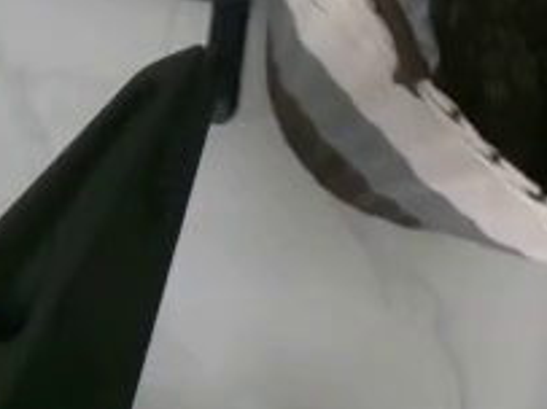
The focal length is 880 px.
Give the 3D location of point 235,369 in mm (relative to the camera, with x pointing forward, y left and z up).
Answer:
(935, 32, -164)

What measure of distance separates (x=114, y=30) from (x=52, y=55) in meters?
0.07

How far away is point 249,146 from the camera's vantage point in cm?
96.3

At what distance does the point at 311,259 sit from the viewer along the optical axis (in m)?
0.96

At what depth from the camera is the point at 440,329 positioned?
96.3cm

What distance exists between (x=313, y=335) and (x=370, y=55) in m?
0.45

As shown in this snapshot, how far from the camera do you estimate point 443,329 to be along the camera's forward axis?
96.4 centimetres

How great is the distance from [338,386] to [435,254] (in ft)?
0.57

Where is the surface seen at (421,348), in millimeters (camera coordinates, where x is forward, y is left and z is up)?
(959, -161, -156)

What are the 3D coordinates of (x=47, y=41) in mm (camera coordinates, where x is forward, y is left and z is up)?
(946, 224, 168)

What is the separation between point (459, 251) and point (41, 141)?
44.8 centimetres

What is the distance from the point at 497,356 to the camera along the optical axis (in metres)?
0.97

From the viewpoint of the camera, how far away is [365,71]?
591 millimetres

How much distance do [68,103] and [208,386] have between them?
1.036ft

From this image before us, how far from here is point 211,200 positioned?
94.9 cm

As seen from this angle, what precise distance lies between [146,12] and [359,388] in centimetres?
45.7

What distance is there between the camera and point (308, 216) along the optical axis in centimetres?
96.2

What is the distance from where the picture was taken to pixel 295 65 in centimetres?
73.6
